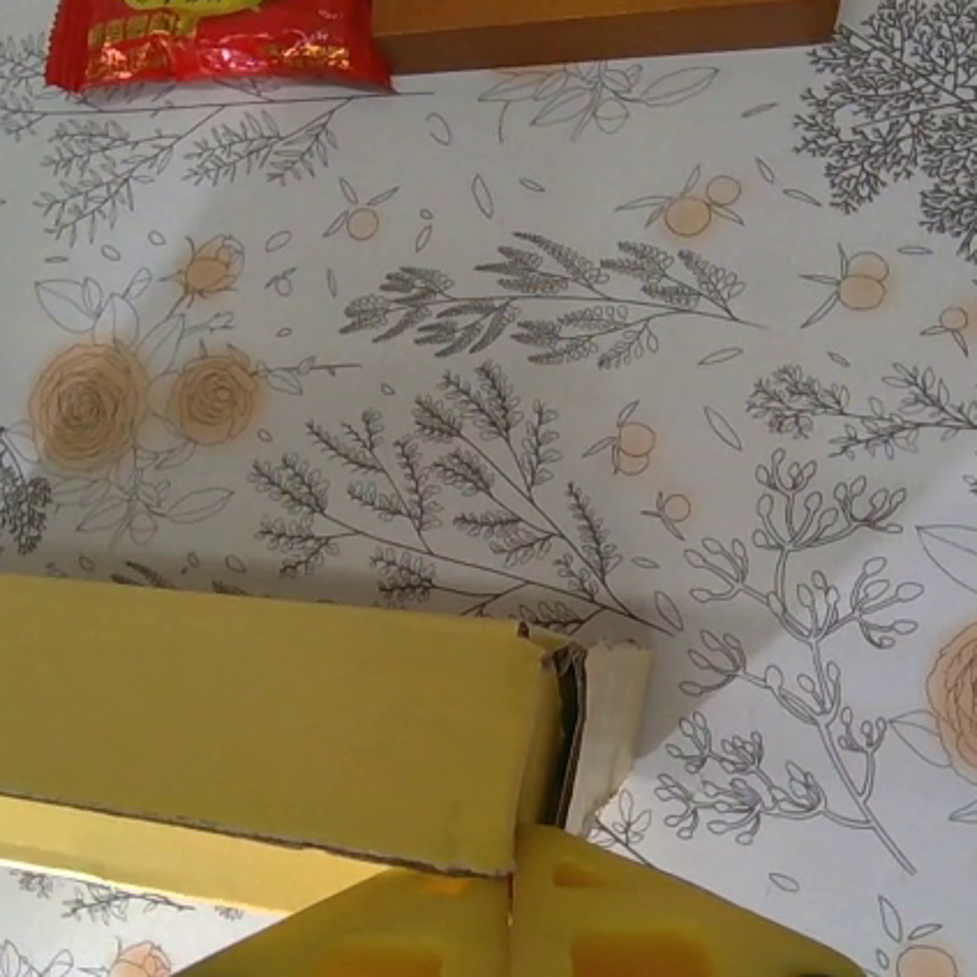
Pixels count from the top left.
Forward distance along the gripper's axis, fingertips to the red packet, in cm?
Approximately 22.0 cm
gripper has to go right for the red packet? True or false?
False
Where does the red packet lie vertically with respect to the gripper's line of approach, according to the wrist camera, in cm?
9.3 cm up
